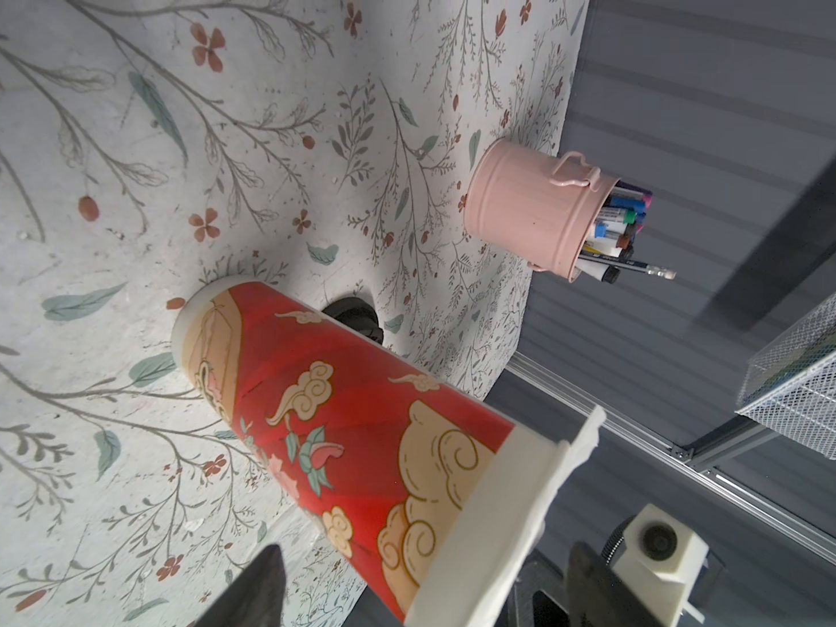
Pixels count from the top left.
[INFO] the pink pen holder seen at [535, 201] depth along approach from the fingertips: 28.8 cm.
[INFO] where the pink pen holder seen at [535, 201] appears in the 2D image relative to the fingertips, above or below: Above.
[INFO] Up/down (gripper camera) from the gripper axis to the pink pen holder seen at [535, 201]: Up.
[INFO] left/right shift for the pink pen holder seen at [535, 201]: Right: 9.9 cm.
